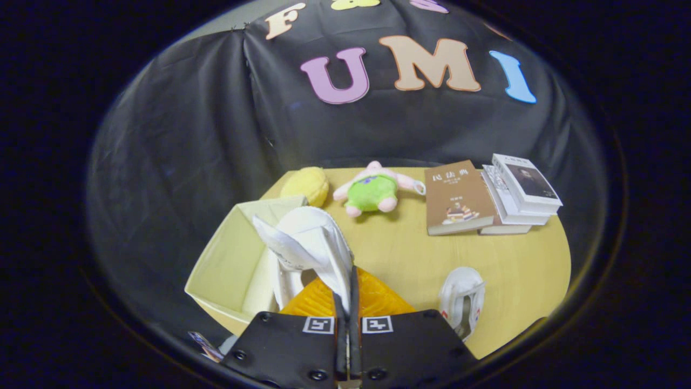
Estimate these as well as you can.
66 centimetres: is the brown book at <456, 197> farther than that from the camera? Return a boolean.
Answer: False
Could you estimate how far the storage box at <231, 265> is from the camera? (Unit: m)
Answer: Around 0.307 metres.
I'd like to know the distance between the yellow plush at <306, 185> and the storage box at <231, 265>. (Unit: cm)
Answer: Around 33.2 centimetres.
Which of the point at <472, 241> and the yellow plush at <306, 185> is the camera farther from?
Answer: The yellow plush at <306, 185>.
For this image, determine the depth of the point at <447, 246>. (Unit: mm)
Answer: Around 357 millimetres.
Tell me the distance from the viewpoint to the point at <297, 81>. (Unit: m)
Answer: Around 0.657 metres.
